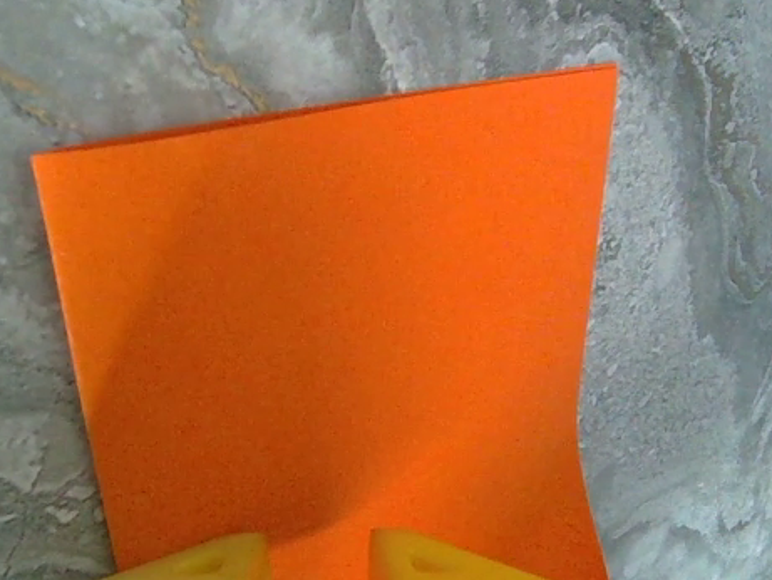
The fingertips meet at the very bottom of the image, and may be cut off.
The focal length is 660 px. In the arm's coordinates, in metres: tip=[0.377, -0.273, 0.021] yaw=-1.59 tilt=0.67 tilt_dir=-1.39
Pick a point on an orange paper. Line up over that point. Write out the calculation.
Orange paper: pixel (325, 305)
Spot straight below the gripper: (298, 554)
Offset right in the picture: about 0.004 m
Offset up in the picture: about 0.037 m
Picture right, in the arm's axes = (cos(yaw), sin(yaw)) = (cos(-1.59), sin(-1.59)) = (-0.019, -1.000)
Picture up, in the arm's axes = (-sin(yaw), cos(yaw)) = (1.000, -0.019)
Move = offset right * picture right + offset up * picture up = 0.004 * (-0.019, -1.000) + 0.037 * (1.000, -0.019) = (0.037, -0.005) m
Goal = tip + move = (0.377, -0.273) + (0.037, -0.005) = (0.414, -0.278) m
Distance to move = sqrt(0.037^2 + (-0.005)^2) = 0.037 m
Lined up before the move (within 0.02 m)? 0.037 >= 0.02, so no
